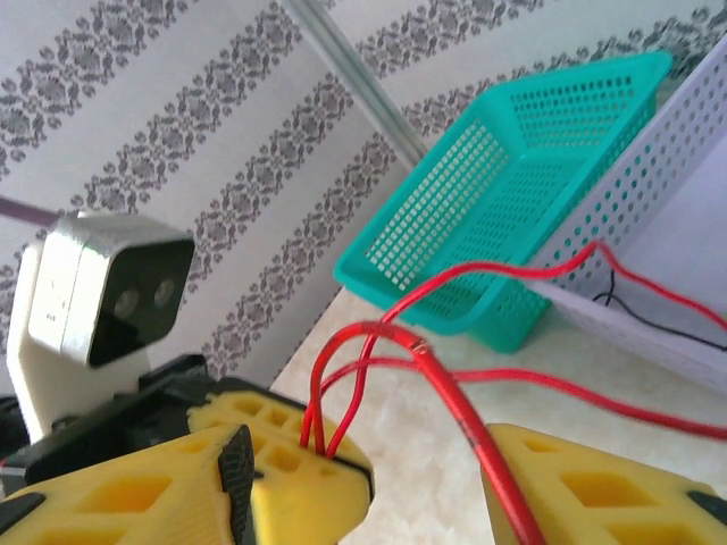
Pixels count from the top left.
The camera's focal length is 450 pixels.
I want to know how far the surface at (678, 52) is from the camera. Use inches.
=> It's about 18.5 inches away.
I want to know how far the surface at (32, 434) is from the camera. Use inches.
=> It's about 5.7 inches away.
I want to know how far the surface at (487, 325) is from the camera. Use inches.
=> It's about 15.2 inches away.
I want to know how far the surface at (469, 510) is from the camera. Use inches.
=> It's about 14.6 inches away.
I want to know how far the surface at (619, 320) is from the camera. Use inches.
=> It's about 11.9 inches away.
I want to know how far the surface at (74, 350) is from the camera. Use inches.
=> It's about 5.2 inches away.
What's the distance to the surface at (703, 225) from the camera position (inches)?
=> About 15.5 inches.
